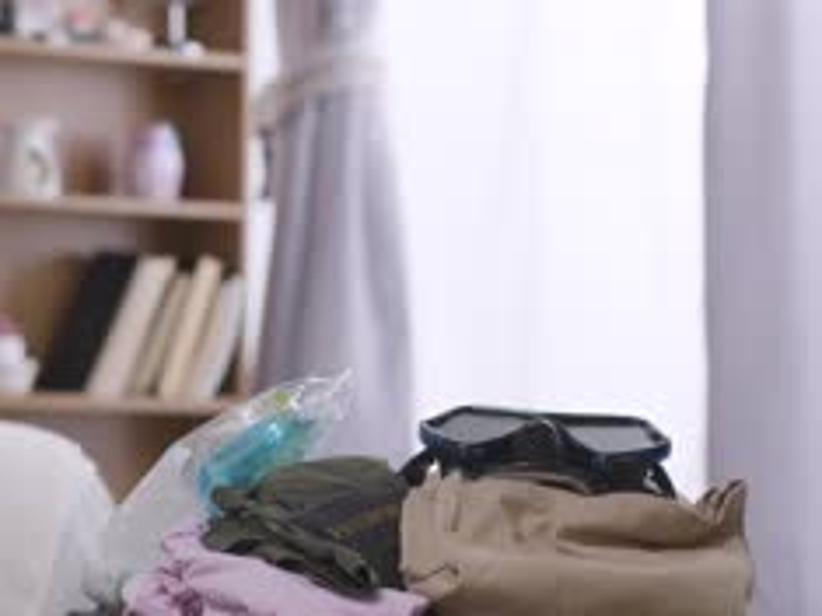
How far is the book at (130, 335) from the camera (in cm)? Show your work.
Edge pixels: (160, 255), (101, 398)
Actual size ≈ 28.6 cm
Size in the image = √((160 − 101)² + (398 − 255)²) = 155 px
Focal length ≈ 2650 px
Distance = focal length × actual size ÷ size in the image = 2650 × 28.6 ÷ 155 = 489.0 cm
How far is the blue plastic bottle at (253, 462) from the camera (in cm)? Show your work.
Edge pixels: (195, 487), (313, 420)
Actual size ≈ 10.2 cm
Size in the image = √((313 − 195)² + (487 − 420)²) = 136 px
Distance = focal length × actual size ÷ size in the image = 2650 × 10.2 ÷ 136 = 198.7 cm
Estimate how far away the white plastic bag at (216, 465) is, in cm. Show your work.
Edge pixels: (89, 578), (351, 387)
Actual size ≈ 24.9 cm
Size in the image = √((351 − 89)² + (578 − 387)²) = 324 px
Distance = focal length × actual size ÷ size in the image = 2650 × 24.9 ÷ 324 = 203.7 cm
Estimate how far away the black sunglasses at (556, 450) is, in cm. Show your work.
Edge pixels: (420, 443), (669, 455)
Actual size ≈ 17.6 cm
Size in the image = √((669 − 420)² + (455 − 443)²) = 249 px
Distance = focal length × actual size ÷ size in the image = 2650 × 17.6 ÷ 249 = 187.3 cm
